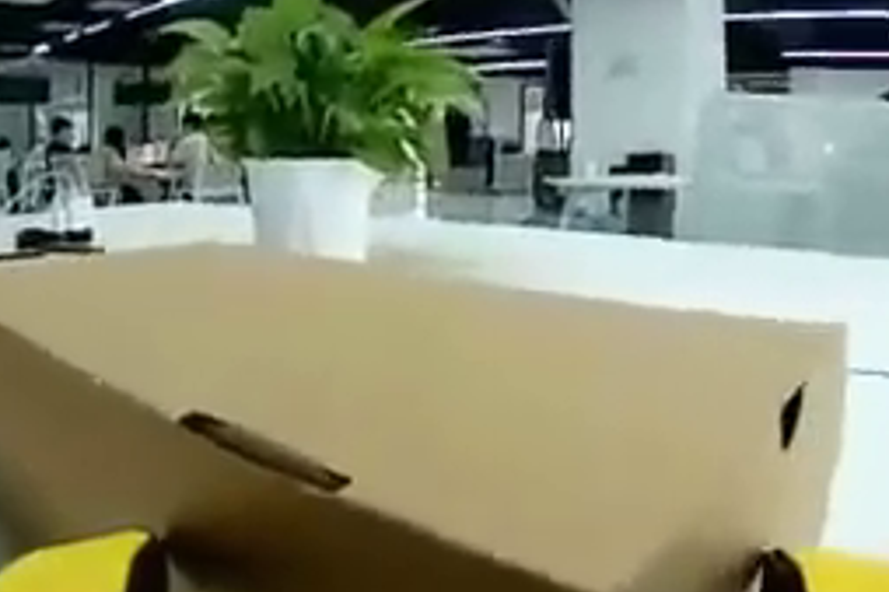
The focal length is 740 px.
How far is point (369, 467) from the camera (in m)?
0.101
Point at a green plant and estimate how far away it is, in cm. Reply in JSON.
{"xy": [306, 78], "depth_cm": 78.4}
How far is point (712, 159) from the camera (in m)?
1.193
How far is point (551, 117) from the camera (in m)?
5.507
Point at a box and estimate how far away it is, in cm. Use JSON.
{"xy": [463, 516], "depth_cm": 8.7}
